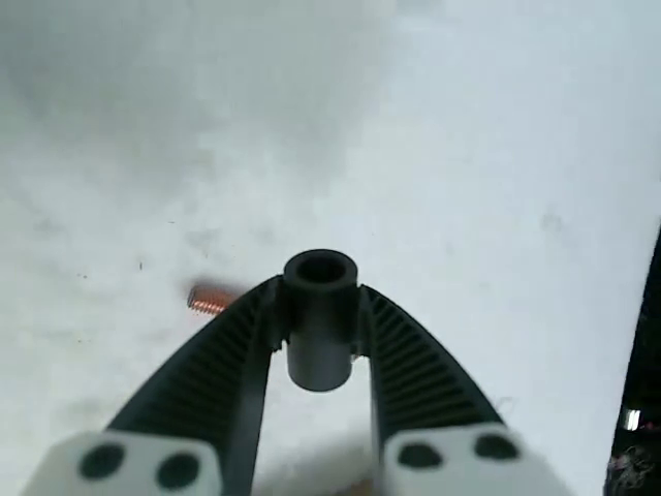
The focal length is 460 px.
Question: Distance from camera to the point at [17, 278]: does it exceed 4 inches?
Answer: Yes

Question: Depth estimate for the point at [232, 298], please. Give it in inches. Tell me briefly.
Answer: 7.3 inches, roughly.

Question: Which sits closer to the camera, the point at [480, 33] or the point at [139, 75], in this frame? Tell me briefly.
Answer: That would be the point at [139, 75].

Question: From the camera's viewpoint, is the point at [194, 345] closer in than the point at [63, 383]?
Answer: Yes

